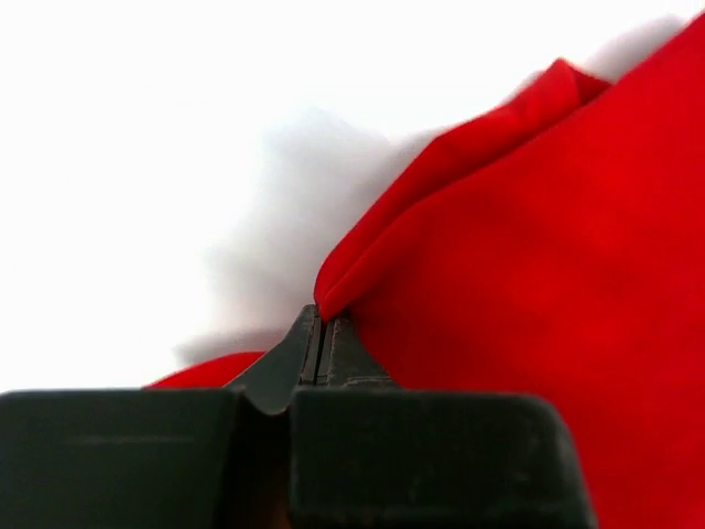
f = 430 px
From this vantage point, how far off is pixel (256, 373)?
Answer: Roughly 88 mm.
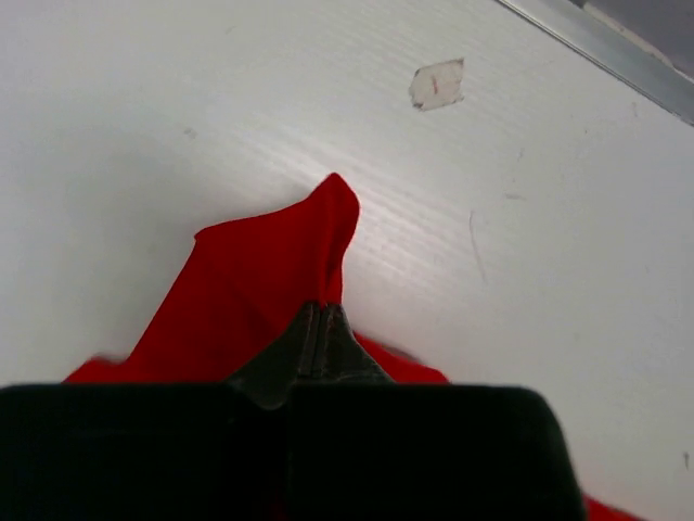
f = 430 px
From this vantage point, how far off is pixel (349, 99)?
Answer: Roughly 203 mm.
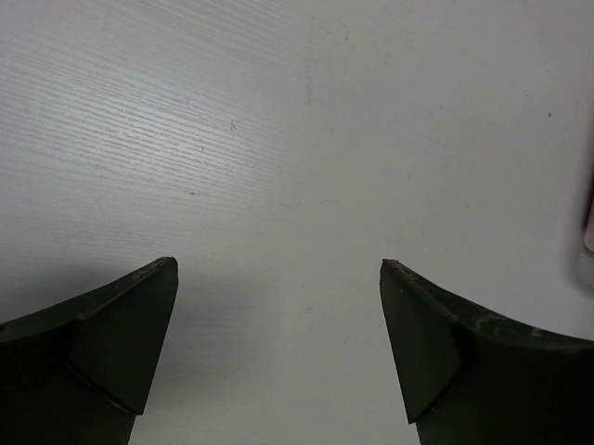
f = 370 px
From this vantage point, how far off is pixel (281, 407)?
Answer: Roughly 273 mm.
